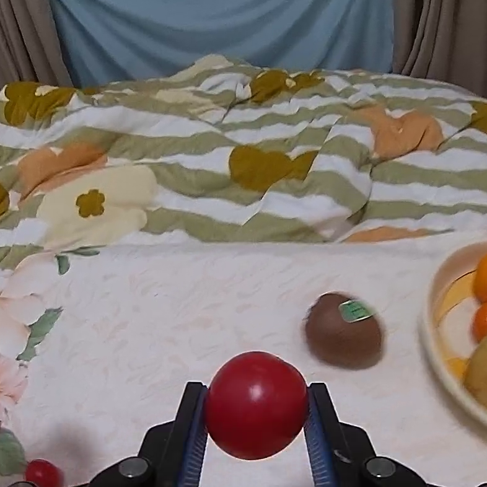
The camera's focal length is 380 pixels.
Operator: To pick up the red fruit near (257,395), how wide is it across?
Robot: 0.030 m.
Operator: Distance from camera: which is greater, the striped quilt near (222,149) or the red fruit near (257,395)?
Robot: The striped quilt.
